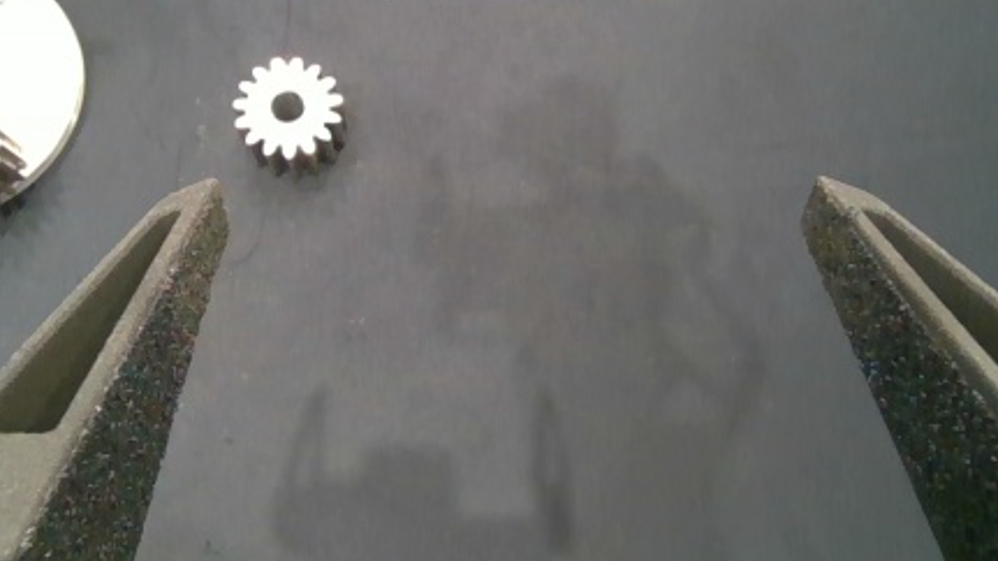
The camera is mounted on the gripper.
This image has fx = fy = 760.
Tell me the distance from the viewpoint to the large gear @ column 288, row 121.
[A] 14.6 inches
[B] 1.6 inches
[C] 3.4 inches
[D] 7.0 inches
A
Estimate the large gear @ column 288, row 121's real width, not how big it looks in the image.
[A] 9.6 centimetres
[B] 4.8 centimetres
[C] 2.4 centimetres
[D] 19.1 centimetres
B
